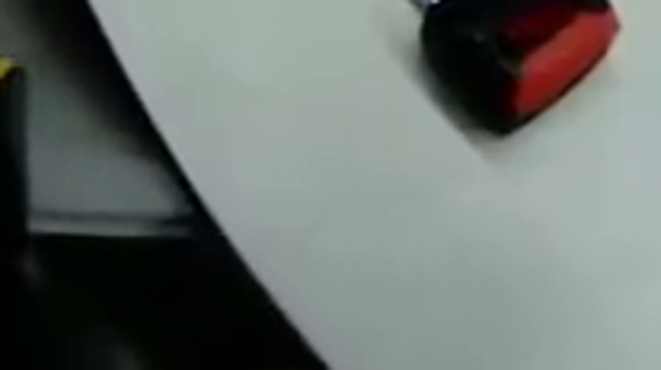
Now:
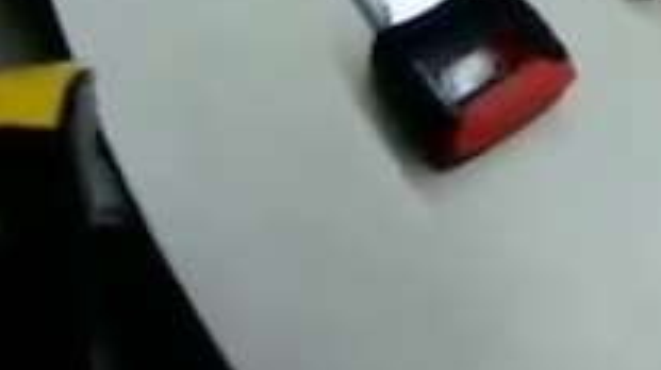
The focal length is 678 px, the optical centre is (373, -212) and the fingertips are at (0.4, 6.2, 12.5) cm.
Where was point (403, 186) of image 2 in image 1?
[468, 152]
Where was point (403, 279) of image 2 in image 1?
[480, 244]
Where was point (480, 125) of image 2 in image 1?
[537, 84]
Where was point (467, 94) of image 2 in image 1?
[521, 54]
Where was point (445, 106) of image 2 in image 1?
[502, 68]
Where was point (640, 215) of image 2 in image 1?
out of view
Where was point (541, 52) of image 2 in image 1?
[585, 7]
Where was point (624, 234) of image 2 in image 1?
out of view
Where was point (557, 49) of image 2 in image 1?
[600, 3]
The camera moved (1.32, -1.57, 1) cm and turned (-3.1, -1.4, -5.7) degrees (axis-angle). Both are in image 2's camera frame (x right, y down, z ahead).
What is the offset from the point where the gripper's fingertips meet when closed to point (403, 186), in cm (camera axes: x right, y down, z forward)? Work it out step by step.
In image 1: (468, 152)
Lens distortion: too large to triangulate
Depth ≈ 17.6 cm
Right of the camera ≈ 0.9 cm
Down from the camera ≈ 11.8 cm
From the fingertips = (right, down, depth) - fingertips = (0.9, 11.8, 17.6) - (0.4, 6.2, 12.5) = (0.5, 5.6, 5.1) cm
If I closed now, would that point be between the fingertips? no
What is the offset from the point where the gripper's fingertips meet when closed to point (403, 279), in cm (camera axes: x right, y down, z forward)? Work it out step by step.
In image 1: (480, 244)
Lens distortion: too large to triangulate
Depth ≈ 15.6 cm
Right of the camera ≈ 0.9 cm
Down from the camera ≈ 14.0 cm
From the fingertips = (right, down, depth) - fingertips = (0.9, 14.0, 15.6) - (0.4, 6.2, 12.5) = (0.5, 7.8, 3.1) cm
If I closed now, would that point be between the fingertips? no
